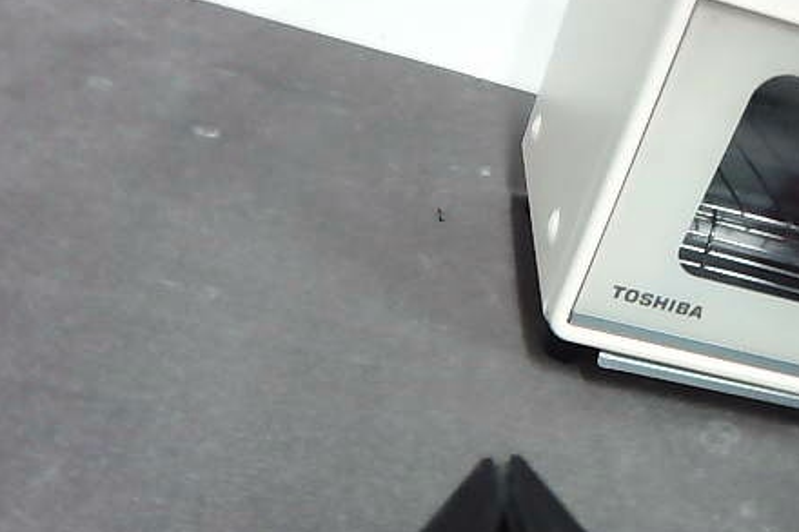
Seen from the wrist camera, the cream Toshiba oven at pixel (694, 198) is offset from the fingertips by 74 mm right.
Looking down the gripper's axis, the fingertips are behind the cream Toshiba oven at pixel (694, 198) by 209 mm.
